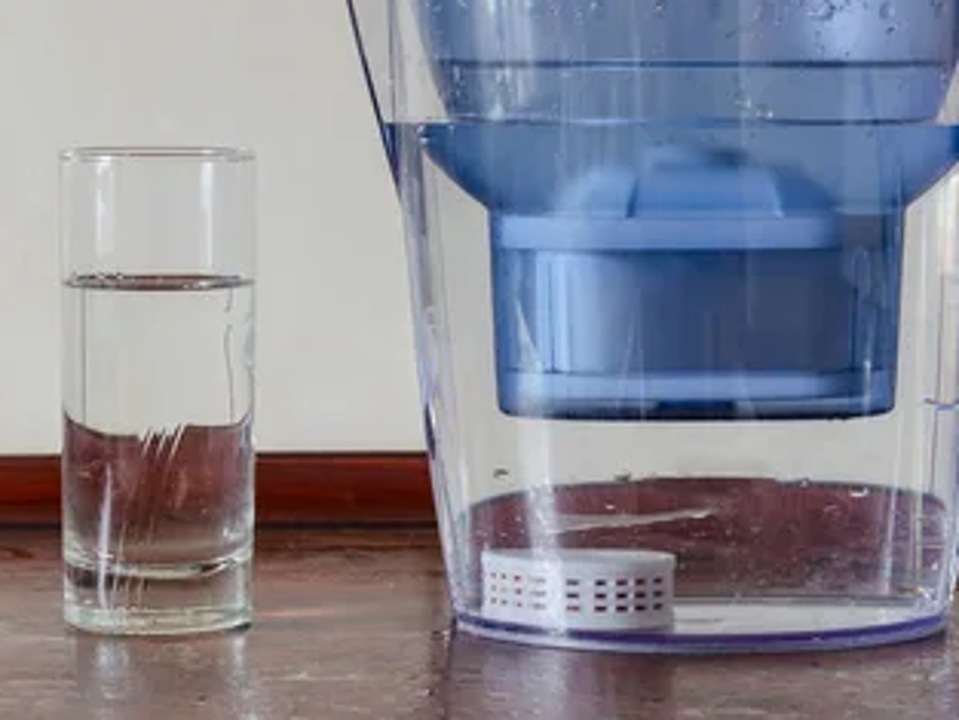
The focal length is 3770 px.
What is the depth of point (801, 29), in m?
1.120
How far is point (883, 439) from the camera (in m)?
1.127
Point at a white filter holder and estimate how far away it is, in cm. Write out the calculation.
Position in the image: (580, 589)
Edge pixels: (485, 586), (675, 592)
Apparent size = sqrt((675 - 485)^2 + (592 - 586)^2) = 190 px
Actual size ≈ 5.6 cm
Depth = focal length * actual size / apparent size = 3770 * 5.6 / 190 = 111.1 cm
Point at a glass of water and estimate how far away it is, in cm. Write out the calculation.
Position in the image: (160, 387)
Edge pixels: (160, 148), (160, 632)
Apparent size = 632 - 148 = 484 px
Actual size ≈ 14.8 cm
Depth = focal length * actual size / apparent size = 3770 * 14.8 / 484 = 115.3 cm
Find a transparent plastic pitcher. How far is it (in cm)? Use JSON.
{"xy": [715, 182], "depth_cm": 111.7}
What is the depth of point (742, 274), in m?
1.116
